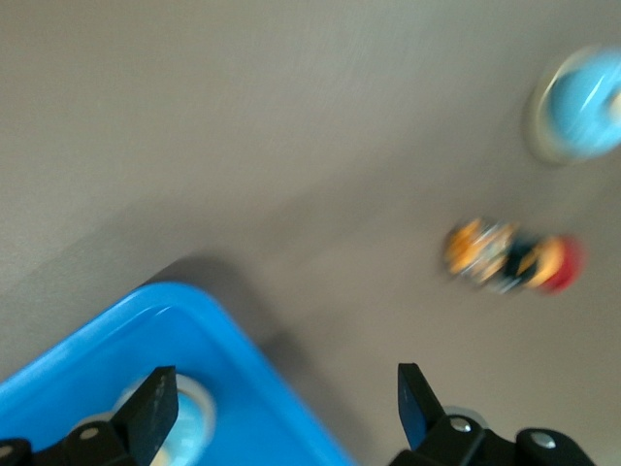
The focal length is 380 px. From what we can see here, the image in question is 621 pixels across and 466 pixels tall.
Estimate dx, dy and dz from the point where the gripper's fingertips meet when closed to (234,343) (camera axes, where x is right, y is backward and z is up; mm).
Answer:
(-37, -64, -6)

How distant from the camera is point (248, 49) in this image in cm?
22.5

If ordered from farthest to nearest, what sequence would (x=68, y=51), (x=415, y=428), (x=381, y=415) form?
(x=381, y=415)
(x=68, y=51)
(x=415, y=428)

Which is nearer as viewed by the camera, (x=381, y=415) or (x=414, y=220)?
(x=414, y=220)

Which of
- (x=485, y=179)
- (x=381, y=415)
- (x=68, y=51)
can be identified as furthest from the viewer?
(x=381, y=415)

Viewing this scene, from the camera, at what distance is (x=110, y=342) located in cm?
24.6

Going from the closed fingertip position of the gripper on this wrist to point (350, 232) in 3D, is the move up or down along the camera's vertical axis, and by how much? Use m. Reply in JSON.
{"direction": "up", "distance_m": 0.061}

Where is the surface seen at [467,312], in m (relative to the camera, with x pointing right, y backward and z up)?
(0.118, -0.286, -0.059)

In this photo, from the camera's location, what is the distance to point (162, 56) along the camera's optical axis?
219 mm

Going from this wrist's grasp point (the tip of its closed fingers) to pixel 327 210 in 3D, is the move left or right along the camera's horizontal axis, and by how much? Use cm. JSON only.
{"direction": "right", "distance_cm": 2.1}

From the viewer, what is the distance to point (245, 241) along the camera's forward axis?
0.817 ft

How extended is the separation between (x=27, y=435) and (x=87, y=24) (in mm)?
265

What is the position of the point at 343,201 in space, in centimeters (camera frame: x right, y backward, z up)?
(2.0, -25.3, 2.2)

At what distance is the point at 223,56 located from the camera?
22.4cm

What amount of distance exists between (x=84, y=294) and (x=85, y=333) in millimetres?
40

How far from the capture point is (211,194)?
0.239 meters

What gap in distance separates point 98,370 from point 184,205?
0.127 meters

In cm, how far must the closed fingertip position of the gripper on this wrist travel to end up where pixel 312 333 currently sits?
10.8

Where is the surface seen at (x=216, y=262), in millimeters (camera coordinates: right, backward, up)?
(-64, -249, -19)

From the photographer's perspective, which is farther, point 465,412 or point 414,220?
point 465,412

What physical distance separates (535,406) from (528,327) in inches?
2.98

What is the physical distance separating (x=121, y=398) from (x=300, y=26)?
26.7 cm

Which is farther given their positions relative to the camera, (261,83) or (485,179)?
(485,179)

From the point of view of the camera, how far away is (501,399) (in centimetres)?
30.9

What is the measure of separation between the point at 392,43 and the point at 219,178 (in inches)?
5.47

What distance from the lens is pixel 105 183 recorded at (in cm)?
22.8

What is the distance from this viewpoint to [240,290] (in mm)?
255
